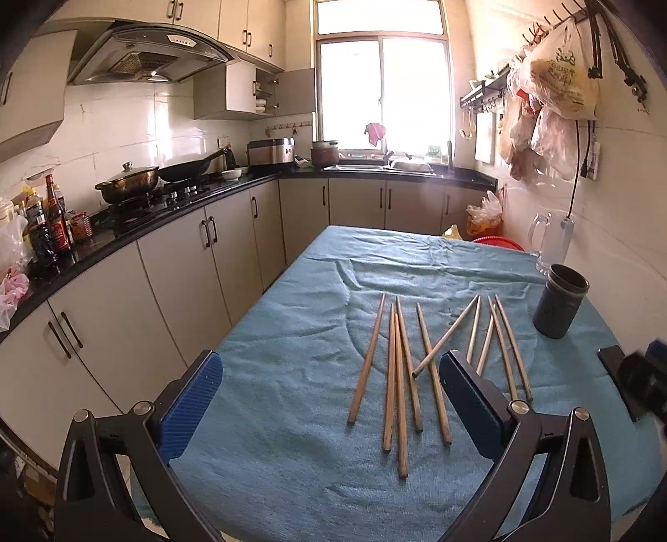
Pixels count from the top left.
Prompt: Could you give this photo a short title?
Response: Wooden sticks in a home kitchen

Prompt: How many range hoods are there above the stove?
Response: There is one range hood.

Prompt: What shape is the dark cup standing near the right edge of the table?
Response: Roughly cylindrical

Prompt: What's the depth of pixel [223, 466] in this frame (inches)? Format: JSON
Response: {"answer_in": 6.7}

Prompt: does the camera sit more than 3 inches from the blue cloth-covered table located at [291, 458]
Format: JSON
Response: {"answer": true}

